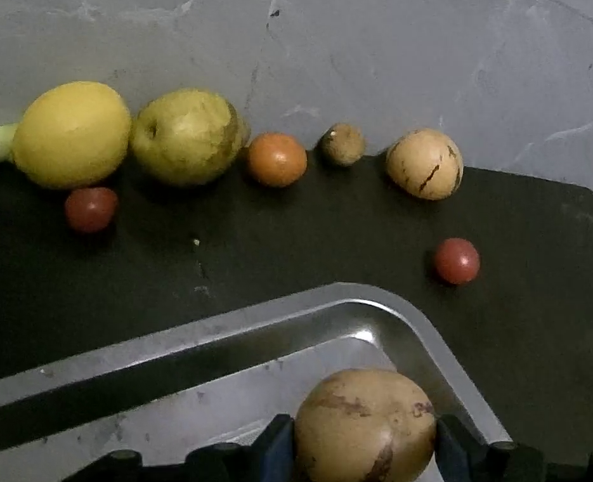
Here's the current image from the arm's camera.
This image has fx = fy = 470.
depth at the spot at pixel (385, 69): 10.5 inches
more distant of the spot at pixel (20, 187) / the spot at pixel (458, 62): the spot at pixel (458, 62)
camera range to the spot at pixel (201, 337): 7.0 inches
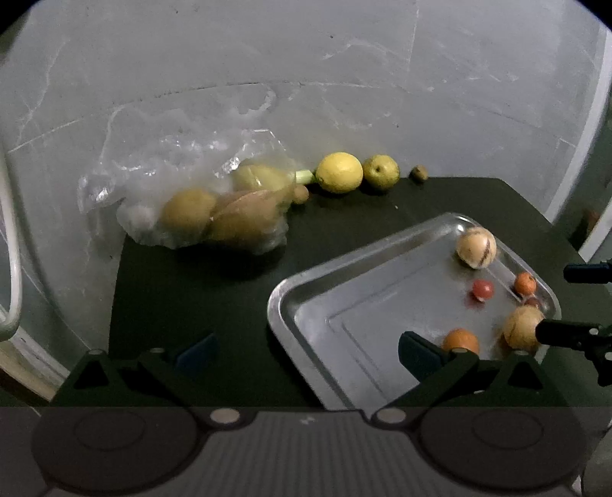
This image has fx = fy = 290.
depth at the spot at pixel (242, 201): 10.0 inches
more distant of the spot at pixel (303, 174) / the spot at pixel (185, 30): the spot at pixel (303, 174)
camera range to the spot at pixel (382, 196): 15.1 inches
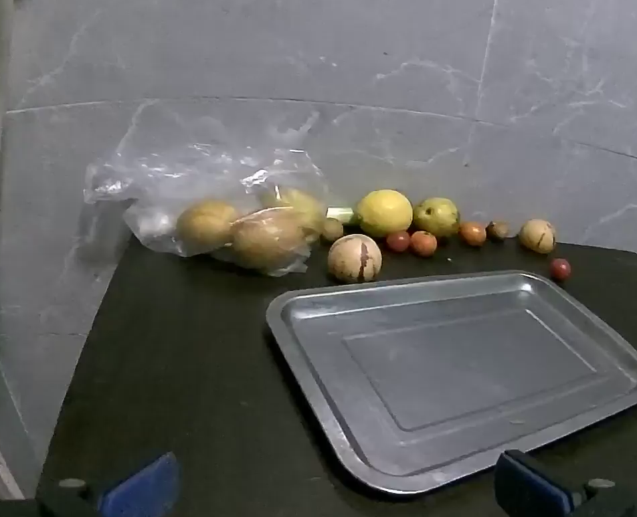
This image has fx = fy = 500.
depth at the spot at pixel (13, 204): 19.7 inches
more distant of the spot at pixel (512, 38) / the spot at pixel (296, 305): the spot at pixel (512, 38)
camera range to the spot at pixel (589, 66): 20.6 inches
